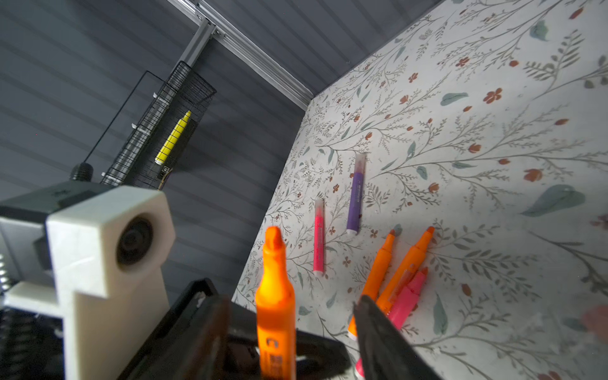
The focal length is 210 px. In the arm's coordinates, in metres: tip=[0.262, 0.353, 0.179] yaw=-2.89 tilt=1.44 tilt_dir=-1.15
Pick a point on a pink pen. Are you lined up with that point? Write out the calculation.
Pink pen: at (319, 228)
Where the gripper would land if lowered vertically: (296, 308)
Gap right in the image ≈ -0.121 m, after correcting for the viewing angle (in raw pixels, the point is right of the landing spot)
Gap up in the image ≈ 0.203 m
Image right, in the arm's axes = (cos(yaw), sin(yaw)) = (cos(-2.89), sin(-2.89)) = (-0.969, -0.249)
Image up, in the arm's axes = (-sin(yaw), cos(yaw)) = (0.249, -0.969)
Move = gap right * image right + gap up * image up = -0.121 * (-0.969, -0.249) + 0.203 * (0.249, -0.969) = (0.168, -0.167) m
New position = tip + move = (0.262, 0.353) + (0.168, -0.167) = (0.430, 0.186) m
Distance to move = sqrt(0.168^2 + (-0.167)^2) = 0.237 m
Lined up (within 0.02 m)? 0.237 >= 0.02, so no
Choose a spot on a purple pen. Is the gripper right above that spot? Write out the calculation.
Purple pen: at (359, 159)
Where the gripper would land if lowered vertically: (296, 308)
Gap right in the image ≈ -0.008 m, after correcting for the viewing angle (in raw pixels, the point is right of the landing spot)
Gap up in the image ≈ 0.266 m
Image right, in the arm's axes = (cos(yaw), sin(yaw)) = (cos(-2.89), sin(-2.89)) = (-0.969, -0.249)
Image up, in the arm's axes = (-sin(yaw), cos(yaw)) = (0.249, -0.969)
Move = gap right * image right + gap up * image up = -0.008 * (-0.969, -0.249) + 0.266 * (0.249, -0.969) = (0.074, -0.256) m
New position = tip + move = (0.262, 0.353) + (0.074, -0.256) = (0.336, 0.097) m
Distance to move = sqrt(0.074^2 + (-0.256)^2) = 0.266 m
Lined up (within 0.02 m)? 0.266 >= 0.02, so no
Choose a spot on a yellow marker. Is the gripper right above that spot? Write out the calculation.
Yellow marker: at (161, 157)
Where the gripper would land if lowered vertically: (296, 308)
Gap right in the image ≈ -0.265 m
Gap up in the image ≈ 0.324 m
Image right, in the arm's axes = (cos(yaw), sin(yaw)) = (cos(-2.89), sin(-2.89)) = (-0.969, -0.249)
Image up, in the arm's axes = (-sin(yaw), cos(yaw)) = (0.249, -0.969)
Move = gap right * image right + gap up * image up = -0.265 * (-0.969, -0.249) + 0.324 * (0.249, -0.969) = (0.337, -0.248) m
New position = tip + move = (0.262, 0.353) + (0.337, -0.248) = (0.599, 0.105) m
Distance to move = sqrt(0.337^2 + (-0.248)^2) = 0.418 m
Lined up (within 0.02 m)? 0.418 >= 0.02, so no
